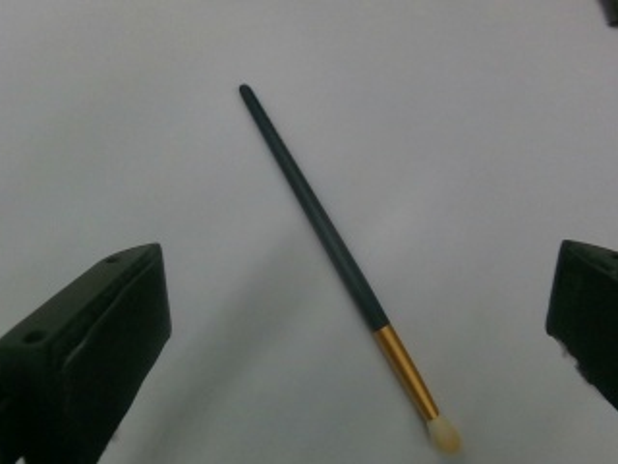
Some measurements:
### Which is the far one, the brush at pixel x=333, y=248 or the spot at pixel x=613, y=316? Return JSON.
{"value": "brush at pixel x=333, y=248"}

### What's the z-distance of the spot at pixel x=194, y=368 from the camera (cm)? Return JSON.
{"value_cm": 14.7}

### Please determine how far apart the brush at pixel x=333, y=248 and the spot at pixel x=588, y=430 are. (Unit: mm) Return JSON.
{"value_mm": 121}

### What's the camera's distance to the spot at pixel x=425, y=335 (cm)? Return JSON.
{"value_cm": 15.9}

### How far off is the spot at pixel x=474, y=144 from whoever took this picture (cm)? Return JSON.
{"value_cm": 18.0}

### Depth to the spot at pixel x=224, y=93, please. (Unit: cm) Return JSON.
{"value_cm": 17.1}

